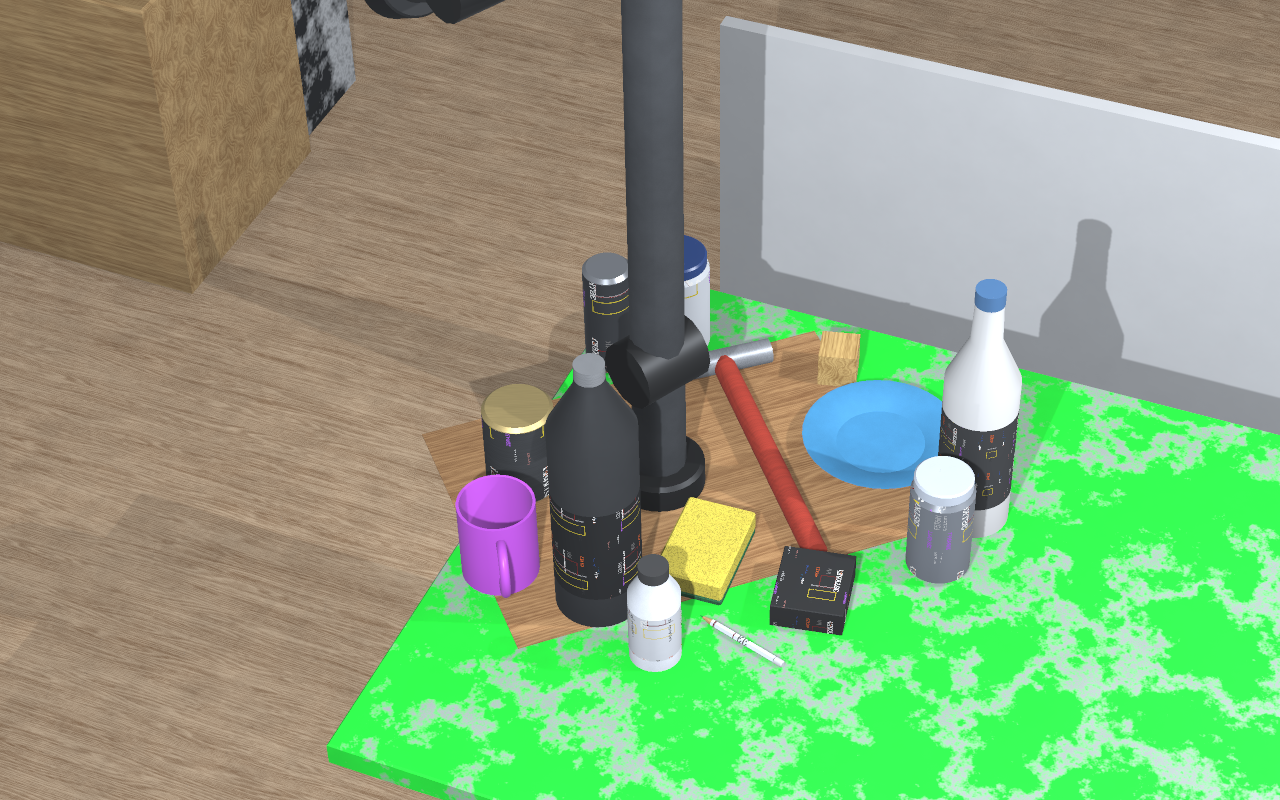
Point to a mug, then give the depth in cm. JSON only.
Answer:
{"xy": [498, 534], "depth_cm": 256.1}

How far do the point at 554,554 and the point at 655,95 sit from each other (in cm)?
48.0

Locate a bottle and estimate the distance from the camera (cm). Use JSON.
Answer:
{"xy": [654, 616], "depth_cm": 248.9}

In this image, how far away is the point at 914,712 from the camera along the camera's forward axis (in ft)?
8.197

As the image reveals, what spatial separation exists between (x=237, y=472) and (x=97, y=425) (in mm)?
234

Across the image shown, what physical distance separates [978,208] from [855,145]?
16.4 centimetres

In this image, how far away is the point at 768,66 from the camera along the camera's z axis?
10.154 ft

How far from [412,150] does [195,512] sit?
2.780ft

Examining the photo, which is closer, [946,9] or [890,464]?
[890,464]

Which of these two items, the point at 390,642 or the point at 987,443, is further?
the point at 390,642

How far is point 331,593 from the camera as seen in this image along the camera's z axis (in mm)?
3485

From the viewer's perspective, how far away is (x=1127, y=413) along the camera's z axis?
9.176 ft

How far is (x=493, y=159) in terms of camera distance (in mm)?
4171

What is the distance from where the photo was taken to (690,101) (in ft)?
14.022

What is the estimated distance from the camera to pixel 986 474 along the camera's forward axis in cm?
260.5

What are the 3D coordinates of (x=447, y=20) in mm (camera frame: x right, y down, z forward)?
(-182, -360, 2479)

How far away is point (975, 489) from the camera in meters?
2.567

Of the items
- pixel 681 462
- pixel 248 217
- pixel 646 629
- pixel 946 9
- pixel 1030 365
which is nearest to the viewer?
pixel 646 629

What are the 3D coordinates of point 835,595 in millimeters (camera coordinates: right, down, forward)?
(192, 192, 2571)
